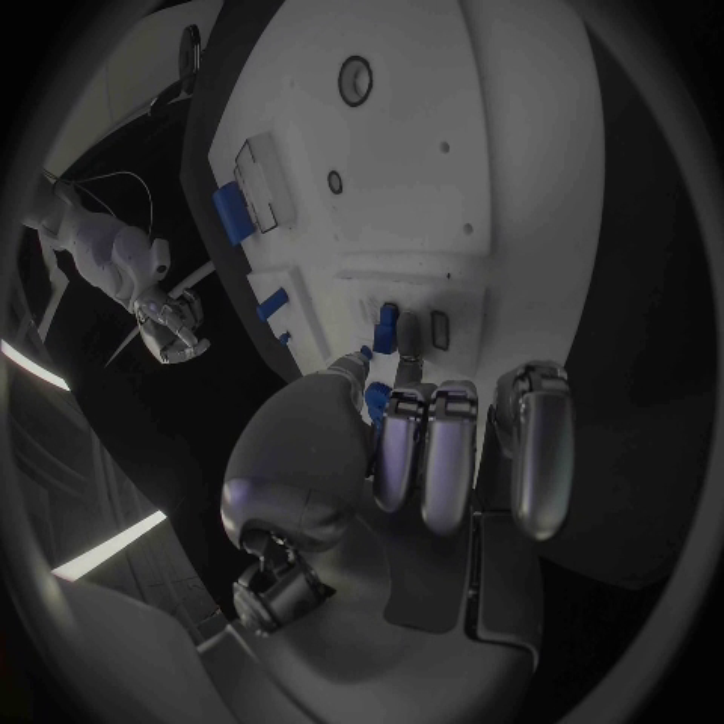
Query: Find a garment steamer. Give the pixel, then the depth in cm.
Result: I can't see the garment steamer here.
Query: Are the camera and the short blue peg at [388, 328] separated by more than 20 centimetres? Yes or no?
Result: no
